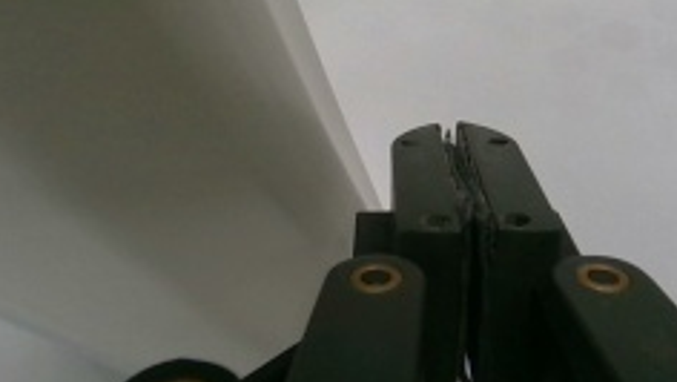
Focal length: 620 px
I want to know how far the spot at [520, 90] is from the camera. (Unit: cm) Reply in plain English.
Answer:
The spot at [520, 90] is at a depth of 17.1cm.
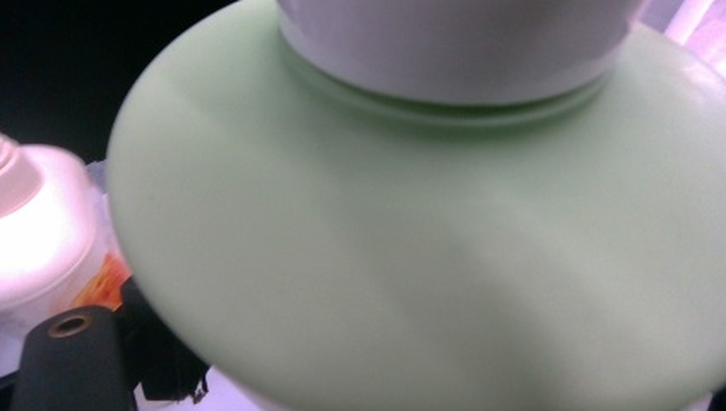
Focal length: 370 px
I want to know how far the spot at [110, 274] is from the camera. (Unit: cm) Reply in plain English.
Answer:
The spot at [110, 274] is at a depth of 18.9cm.
